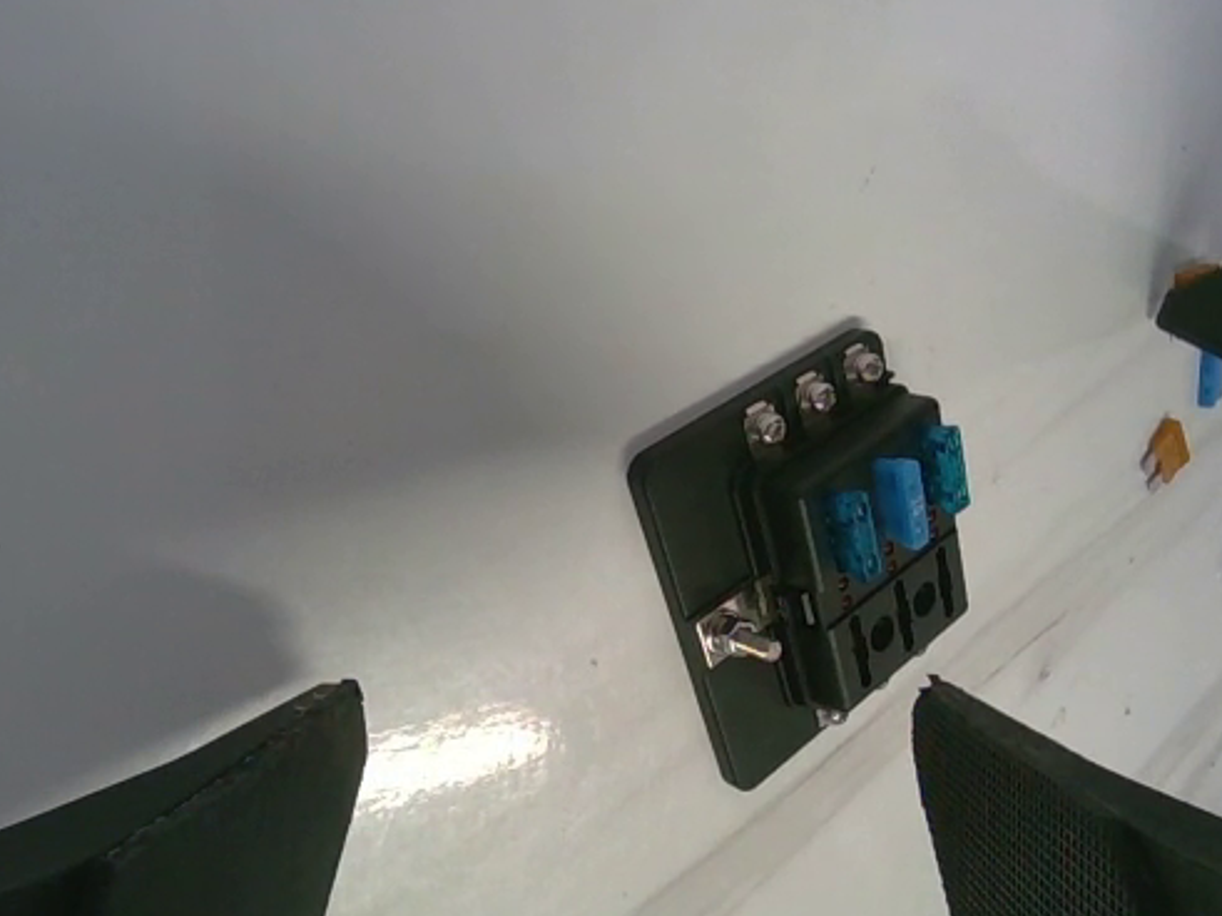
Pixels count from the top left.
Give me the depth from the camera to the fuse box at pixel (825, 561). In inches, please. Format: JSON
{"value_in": 7.8}

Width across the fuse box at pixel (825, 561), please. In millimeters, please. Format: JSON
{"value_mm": 71}

